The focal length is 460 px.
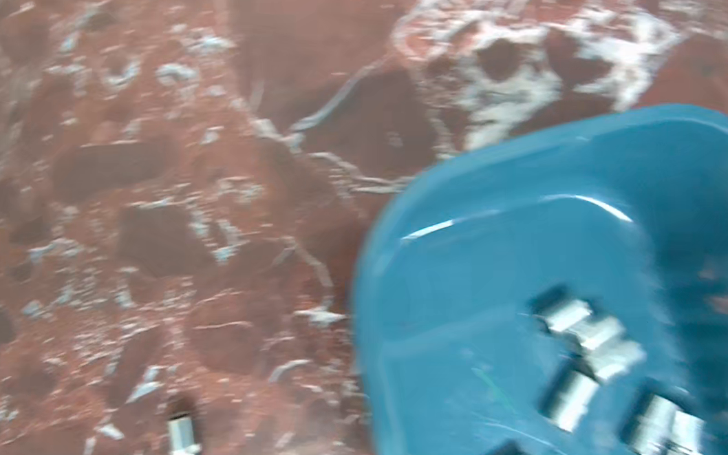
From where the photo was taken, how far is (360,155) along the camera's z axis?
21.5 centimetres

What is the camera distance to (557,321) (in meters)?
0.213

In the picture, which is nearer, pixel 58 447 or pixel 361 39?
pixel 58 447

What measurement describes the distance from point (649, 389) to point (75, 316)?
0.257m

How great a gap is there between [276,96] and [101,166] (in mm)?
83

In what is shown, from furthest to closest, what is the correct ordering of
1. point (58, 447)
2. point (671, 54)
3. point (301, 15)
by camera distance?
1. point (671, 54)
2. point (301, 15)
3. point (58, 447)

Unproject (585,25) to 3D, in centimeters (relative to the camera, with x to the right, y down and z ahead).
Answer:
(10.9, -9.5, 24.5)

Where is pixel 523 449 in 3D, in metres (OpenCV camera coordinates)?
(0.069, 0.092, 0.213)

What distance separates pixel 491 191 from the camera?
210 millimetres

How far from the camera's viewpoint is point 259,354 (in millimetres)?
197

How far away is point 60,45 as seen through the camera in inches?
7.58

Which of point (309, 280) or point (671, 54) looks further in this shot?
point (671, 54)

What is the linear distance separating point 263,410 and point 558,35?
0.717 feet

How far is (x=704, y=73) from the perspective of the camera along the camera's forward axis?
0.838 feet

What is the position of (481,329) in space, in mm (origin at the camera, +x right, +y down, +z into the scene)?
(51, 43, 215)

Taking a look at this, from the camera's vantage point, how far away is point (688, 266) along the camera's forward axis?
217mm

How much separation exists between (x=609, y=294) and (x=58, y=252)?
24.7 cm

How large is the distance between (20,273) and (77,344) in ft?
0.121

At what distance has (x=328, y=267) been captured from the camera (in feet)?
0.678

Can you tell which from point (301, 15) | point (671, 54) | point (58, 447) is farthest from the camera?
point (671, 54)

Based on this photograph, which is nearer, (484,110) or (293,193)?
(293,193)

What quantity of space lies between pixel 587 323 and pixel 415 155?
0.337 feet

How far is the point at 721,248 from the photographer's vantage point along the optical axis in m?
0.202
